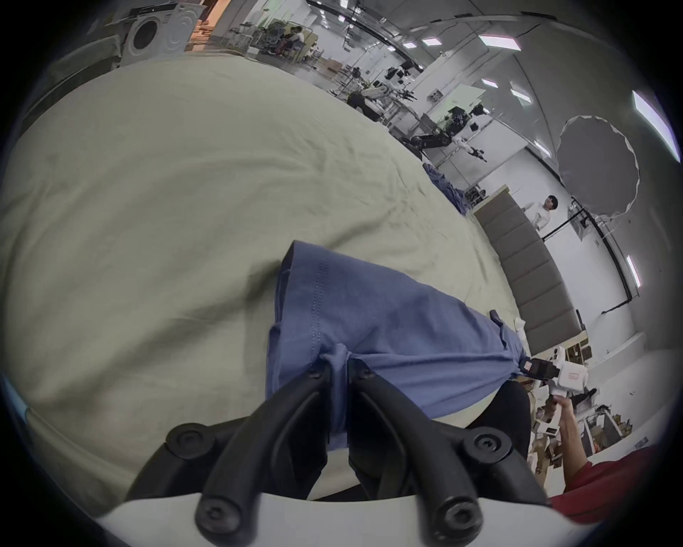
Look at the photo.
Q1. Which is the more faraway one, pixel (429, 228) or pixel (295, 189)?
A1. Pixel (429, 228)

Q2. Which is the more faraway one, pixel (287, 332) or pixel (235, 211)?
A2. Pixel (235, 211)

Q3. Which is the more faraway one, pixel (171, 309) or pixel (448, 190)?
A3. Pixel (448, 190)

